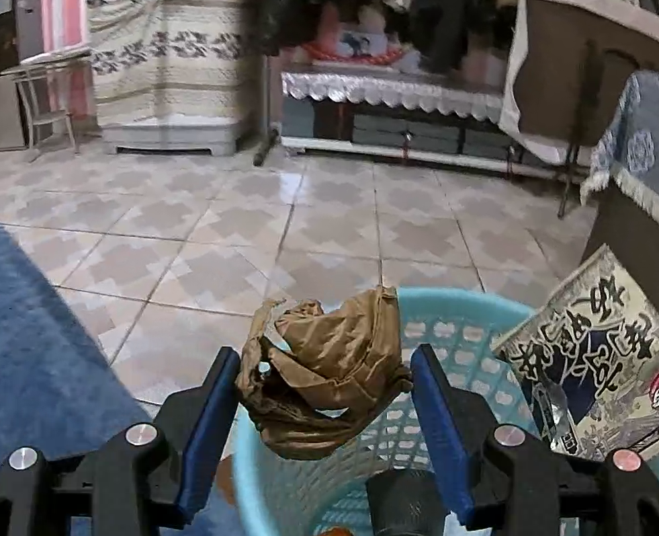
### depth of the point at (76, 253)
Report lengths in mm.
It's about 1155 millimeters away.

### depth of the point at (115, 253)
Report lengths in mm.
Around 1172 millimeters.

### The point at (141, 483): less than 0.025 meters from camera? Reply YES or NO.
NO

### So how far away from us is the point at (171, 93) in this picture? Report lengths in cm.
Estimated at 169.0 centimeters.

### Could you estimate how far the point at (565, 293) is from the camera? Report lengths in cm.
Roughly 21.3 centimeters from the viewpoint.

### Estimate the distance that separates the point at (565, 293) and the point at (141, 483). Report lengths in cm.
That's roughly 22.9 centimeters.

